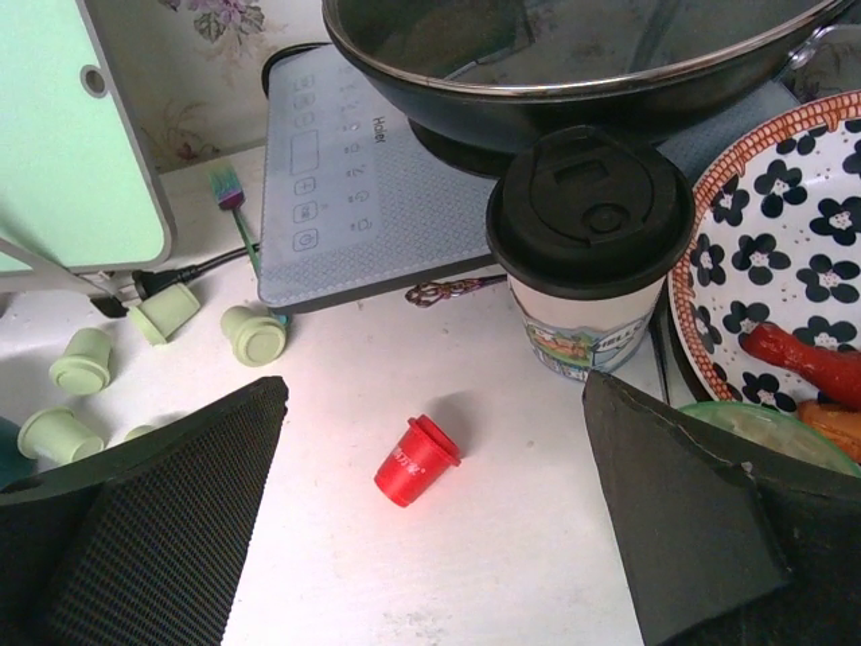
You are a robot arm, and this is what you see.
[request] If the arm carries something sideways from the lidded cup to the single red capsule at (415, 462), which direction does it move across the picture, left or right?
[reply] left
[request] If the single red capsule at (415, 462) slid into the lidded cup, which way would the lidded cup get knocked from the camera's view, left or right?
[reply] right
